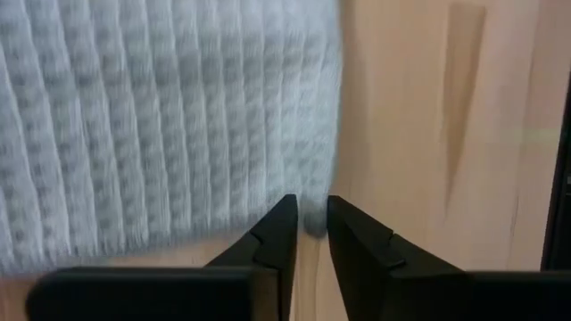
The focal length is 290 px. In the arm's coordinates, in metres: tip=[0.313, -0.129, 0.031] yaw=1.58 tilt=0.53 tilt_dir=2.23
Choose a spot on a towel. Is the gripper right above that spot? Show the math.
Towel: pixel (169, 94)
Spot straight below the gripper: (303, 209)
Error right in the image ≈ -0.050 m
Error up in the image ≈ 0.043 m
Image right, in the arm's axes = (cos(yaw), sin(yaw)) = (cos(1.58), sin(1.58)) = (-0.009, 1.000)
Image up, in the arm's axes = (-sin(yaw), cos(yaw)) = (-1.000, -0.009)
Move = error right * image right + error up * image up = -0.050 * (-0.009, 1.000) + 0.043 * (-1.000, -0.009) = (-0.043, -0.050) m
Target = tip + move = (0.313, -0.129) + (-0.043, -0.050) = (0.270, -0.179) m
Distance to move = sqrt((-0.043)^2 + (-0.050)^2) = 0.066 m
Lined up (within 0.02 m)? 0.066 >= 0.02, so no
